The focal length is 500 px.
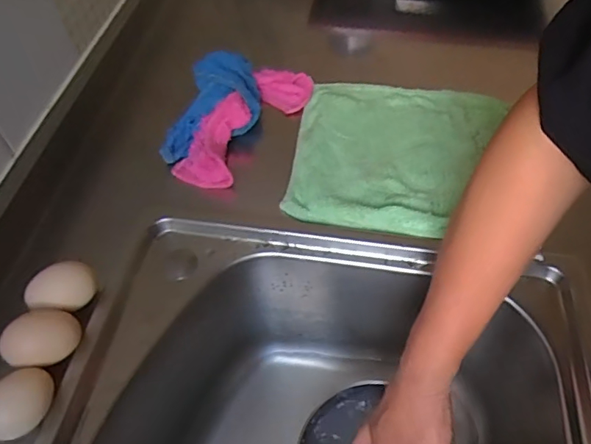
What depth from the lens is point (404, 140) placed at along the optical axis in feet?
1.78

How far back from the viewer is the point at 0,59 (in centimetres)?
47.6

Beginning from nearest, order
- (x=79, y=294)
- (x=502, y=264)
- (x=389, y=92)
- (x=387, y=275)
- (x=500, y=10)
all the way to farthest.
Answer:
(x=502, y=264)
(x=79, y=294)
(x=387, y=275)
(x=389, y=92)
(x=500, y=10)

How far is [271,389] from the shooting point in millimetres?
563

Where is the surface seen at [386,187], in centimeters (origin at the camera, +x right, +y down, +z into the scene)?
(9.1, -3.5, 50.1)

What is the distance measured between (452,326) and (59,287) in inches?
12.04

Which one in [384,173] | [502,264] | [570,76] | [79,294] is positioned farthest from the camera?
[384,173]

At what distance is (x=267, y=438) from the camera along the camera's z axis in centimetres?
54.1

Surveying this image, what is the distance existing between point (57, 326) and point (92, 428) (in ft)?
0.26

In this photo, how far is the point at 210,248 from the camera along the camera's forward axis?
0.47 metres

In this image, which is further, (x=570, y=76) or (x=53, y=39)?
(x=53, y=39)

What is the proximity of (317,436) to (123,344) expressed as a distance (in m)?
0.21

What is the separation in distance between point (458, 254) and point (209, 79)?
332 millimetres

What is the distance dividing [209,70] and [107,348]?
0.30 m

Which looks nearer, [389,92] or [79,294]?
[79,294]

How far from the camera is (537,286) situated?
44.6 centimetres

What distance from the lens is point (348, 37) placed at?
2.644 feet

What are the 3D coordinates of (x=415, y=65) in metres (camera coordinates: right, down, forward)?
(0.190, -0.247, 0.784)

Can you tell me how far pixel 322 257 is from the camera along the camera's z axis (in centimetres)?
46.5

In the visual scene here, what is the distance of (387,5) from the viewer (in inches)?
29.76

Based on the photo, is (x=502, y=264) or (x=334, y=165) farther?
(x=334, y=165)

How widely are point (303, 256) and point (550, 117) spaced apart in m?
0.25

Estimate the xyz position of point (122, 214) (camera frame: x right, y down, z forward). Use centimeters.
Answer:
(-24.7, -1.1, 73.1)
